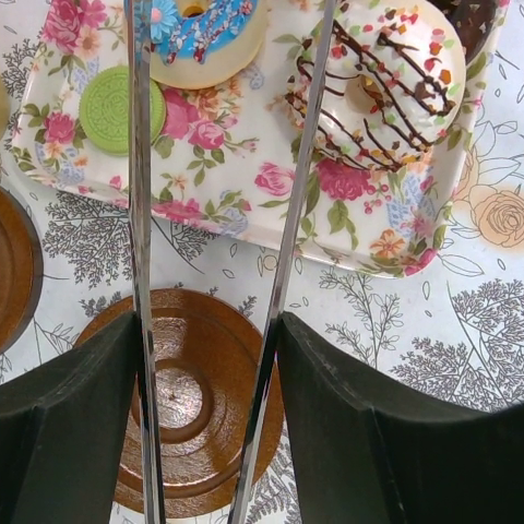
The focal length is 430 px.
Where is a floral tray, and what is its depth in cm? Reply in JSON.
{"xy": [224, 157], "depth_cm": 21.7}
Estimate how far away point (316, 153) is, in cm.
21.2
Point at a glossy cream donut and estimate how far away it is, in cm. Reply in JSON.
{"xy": [396, 64], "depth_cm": 15.1}
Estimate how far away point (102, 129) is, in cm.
21.5
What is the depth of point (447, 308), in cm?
20.6
